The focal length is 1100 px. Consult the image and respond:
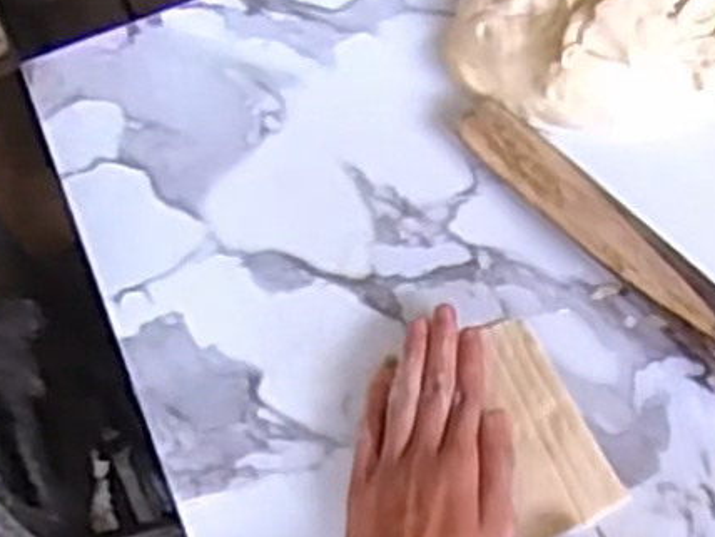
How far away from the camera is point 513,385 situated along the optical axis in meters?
0.637

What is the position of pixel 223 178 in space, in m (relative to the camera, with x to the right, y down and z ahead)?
(-0.078, -0.056, 0.715)

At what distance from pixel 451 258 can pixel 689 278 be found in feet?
0.478

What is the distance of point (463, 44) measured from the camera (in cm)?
70.0

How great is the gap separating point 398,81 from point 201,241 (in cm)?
15.7

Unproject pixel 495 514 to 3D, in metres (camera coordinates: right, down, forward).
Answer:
(0.075, 0.130, 0.592)

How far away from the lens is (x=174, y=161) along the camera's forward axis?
2.375 feet

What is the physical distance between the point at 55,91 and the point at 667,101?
0.385m

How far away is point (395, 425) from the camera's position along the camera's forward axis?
0.614 m

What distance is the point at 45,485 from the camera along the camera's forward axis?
0.699 meters

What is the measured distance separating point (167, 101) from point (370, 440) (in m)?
0.265

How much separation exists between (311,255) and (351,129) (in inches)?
3.41

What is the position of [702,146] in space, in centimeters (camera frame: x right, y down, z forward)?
(21.6, -7.6, 66.4)

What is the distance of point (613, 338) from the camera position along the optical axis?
2.108 ft

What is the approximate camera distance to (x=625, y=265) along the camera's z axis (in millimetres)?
630

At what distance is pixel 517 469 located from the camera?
0.619 m

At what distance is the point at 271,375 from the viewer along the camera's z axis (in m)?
0.666
